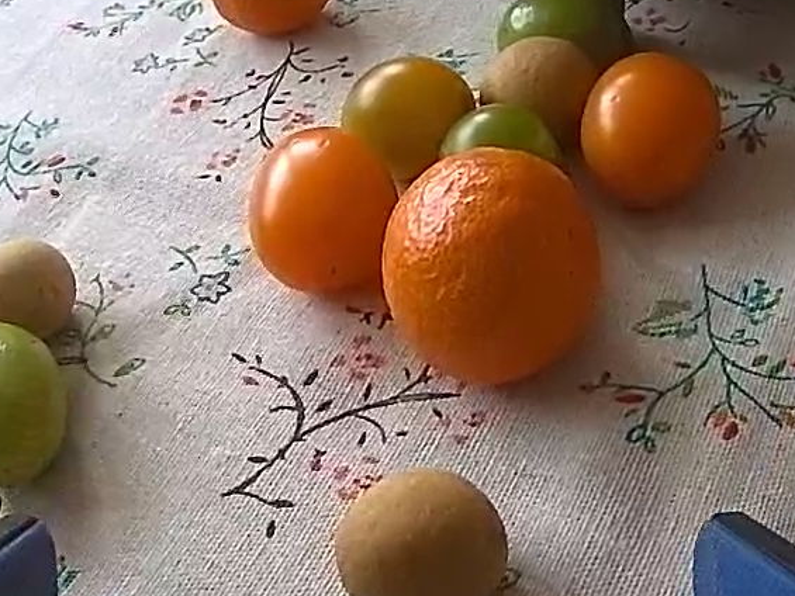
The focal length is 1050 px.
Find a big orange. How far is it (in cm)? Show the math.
Location: (488, 249)
Opposite edges: (491, 149), (491, 384)
Span in the image = 384 - 149 = 235 px
True span ≈ 4.1 cm
Depth = focal length · true span / span in the image = 1050 · 4.1 / 235 = 18.3 cm
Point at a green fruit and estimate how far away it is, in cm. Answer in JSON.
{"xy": [3, 402], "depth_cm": 19.0}
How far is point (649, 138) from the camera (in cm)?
20.7
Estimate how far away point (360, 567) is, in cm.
15.6
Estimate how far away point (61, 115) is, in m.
0.289
